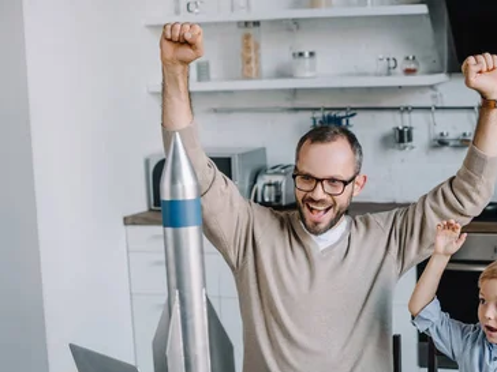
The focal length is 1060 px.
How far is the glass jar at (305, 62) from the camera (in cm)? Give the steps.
Endpoints: (303, 50), (303, 77)
Actual size ~ 13.0 cm
Size in pixels = 77 - 50 = 27 px
Depth = focal length * actual size / size in pixels = 1060 * 13.0 / 27 = 510.4 cm
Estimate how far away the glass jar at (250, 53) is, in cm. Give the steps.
Endpoints: (249, 21), (249, 79)
Actual size ~ 28.8 cm
Size in pixels = 79 - 21 = 58 px
Depth = focal length * actual size / size in pixels = 1060 * 28.8 / 58 = 526.3 cm
